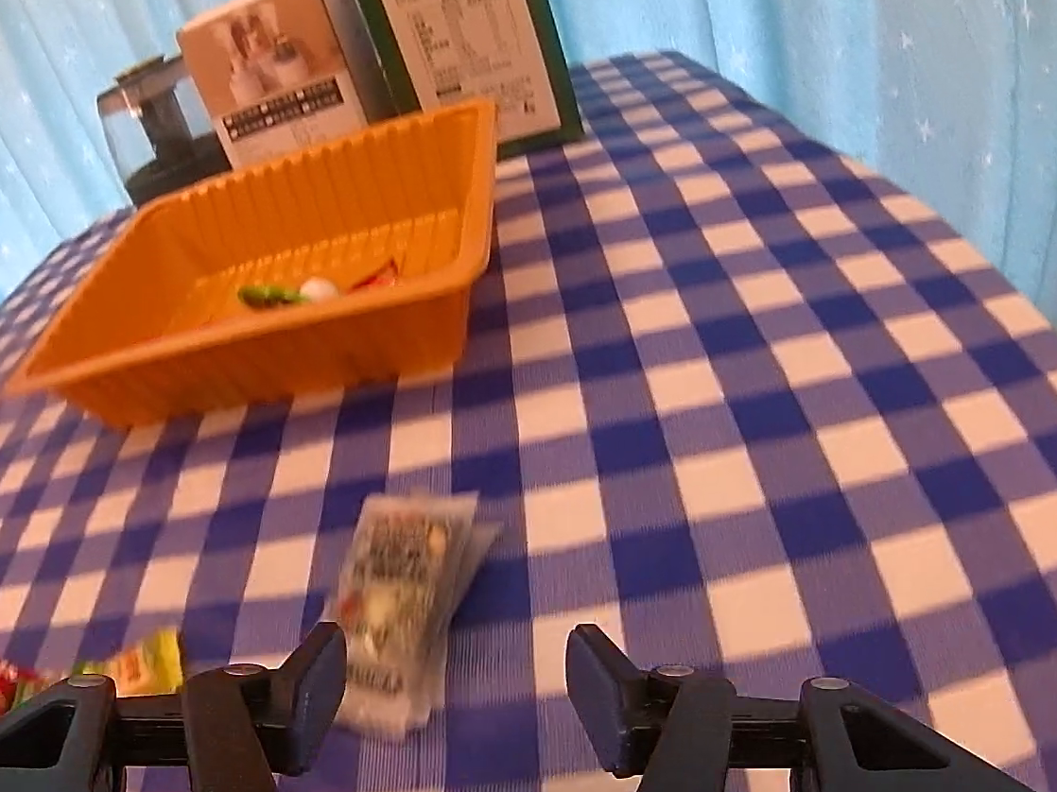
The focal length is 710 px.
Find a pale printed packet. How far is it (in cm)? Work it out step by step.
Location: (405, 573)
Opposite edges: (336, 588), (449, 624)
Span in the image = sqrt((449 - 336)^2 + (624 - 588)^2) = 119 px
Physical span ≈ 3.9 cm
Depth = focal length * physical span / span in the image = 710 * 3.9 / 119 = 23.3 cm
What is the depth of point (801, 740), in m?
0.079
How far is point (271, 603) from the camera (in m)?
0.259
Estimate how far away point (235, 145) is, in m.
0.557
